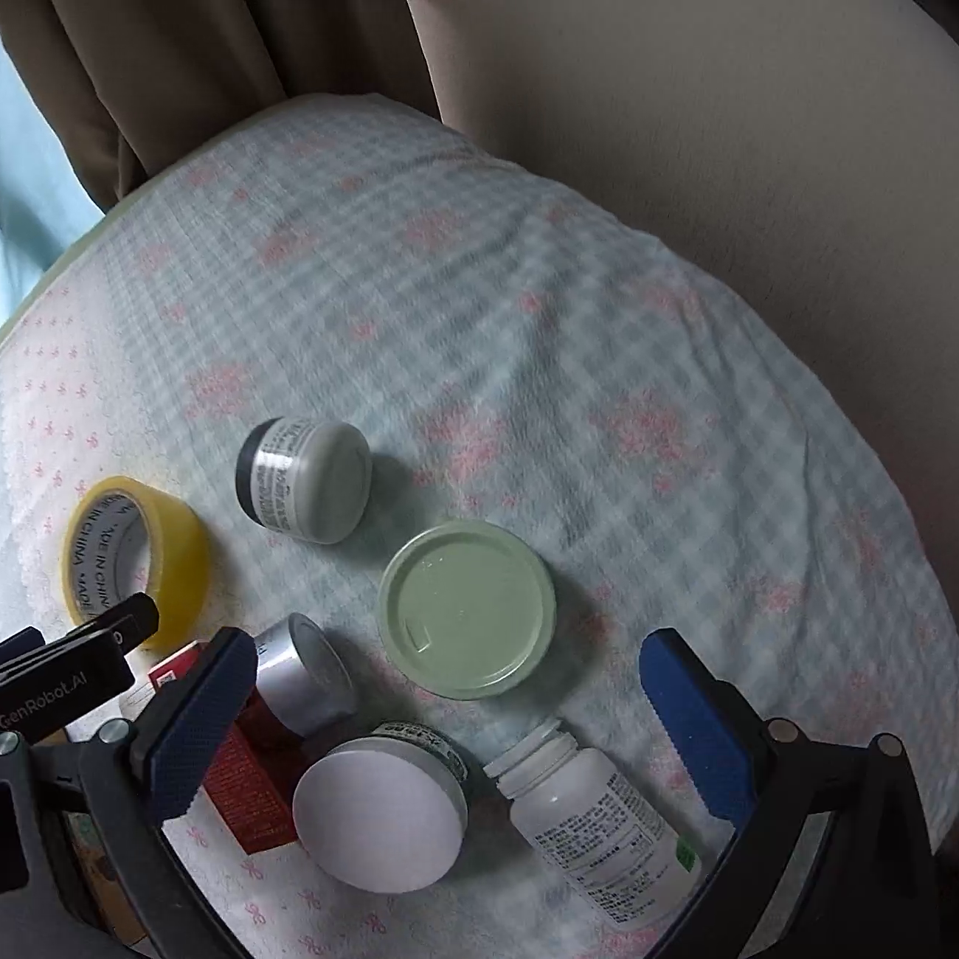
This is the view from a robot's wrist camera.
Horizontal position check: is the white-lidded jar at (383, 816) right or left of the white pill bottle in the image?
left
Is the green tub at (468, 617) too wide relative to a 0.031 m gripper opening?
Yes
Along the horizontal axis of the image, is the green tub at (468, 617) left or right of the silver-lidded jar at (302, 683)?
right
Left or right: which way does the green tub at (468, 617) travel to reach the tipped jar at (306, 480) in this shot?
left
In the photo, compared with the white-lidded jar at (383, 816), is the tipped jar at (306, 480) down or up?
up
In the image, to move the green tub at (468, 617) to the white-lidded jar at (383, 816), is the direction down or up?
down
Regarding the picture, is the white pill bottle down or up from the tipped jar at (306, 480)?
down
